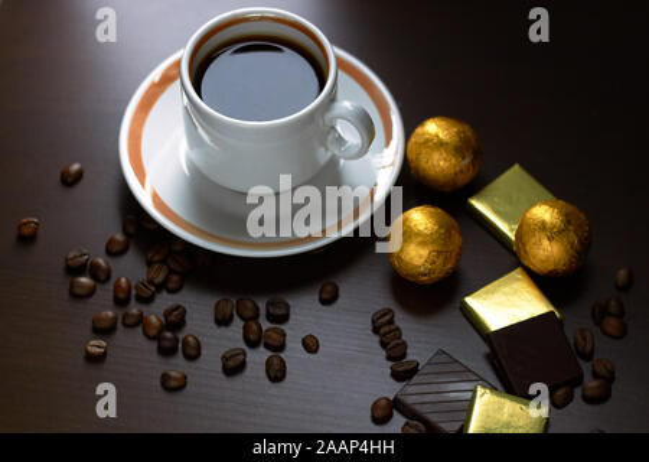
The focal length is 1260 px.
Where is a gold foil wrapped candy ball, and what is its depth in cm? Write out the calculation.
Location: (426, 244)
Edge pixels: (420, 283), (430, 205)
Span in the image = √((430 - 420)² + (283 - 205)²) = 79 px
True span ≈ 3.6 cm
Distance from the camera = focal length · true span / span in the image = 1260 · 3.6 / 79 = 57.4 cm
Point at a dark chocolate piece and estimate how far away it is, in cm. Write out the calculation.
Location: (439, 393)
Edge pixels: (407, 417), (470, 370)
Span in the image = √((470 - 407)² + (417 - 370)²) = 79 px
True span ≈ 3.5 cm
Distance from the camera = focal length · true span / span in the image = 1260 · 3.5 / 79 = 55.8 cm
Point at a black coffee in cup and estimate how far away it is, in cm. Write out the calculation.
Location: (258, 78)
Edge pixels: (193, 80), (325, 77)
Span in the image = √((325 - 193)² + (80 - 77)²) = 132 px
True span ≈ 6.1 cm
Distance from the camera = focal length · true span / span in the image = 1260 · 6.1 / 132 = 58.2 cm
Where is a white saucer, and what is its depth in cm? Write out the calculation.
Location: (227, 205)
Edge pixels: (123, 171), (403, 159)
Span in the image = √((403 - 123)² + (171 - 159)²) = 280 px
True span ≈ 13.2 cm
Distance from the camera = focal length · true span / span in the image = 1260 · 13.2 / 280 = 59.4 cm
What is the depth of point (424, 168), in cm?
60.1
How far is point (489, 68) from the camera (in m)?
0.66
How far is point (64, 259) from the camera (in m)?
0.59
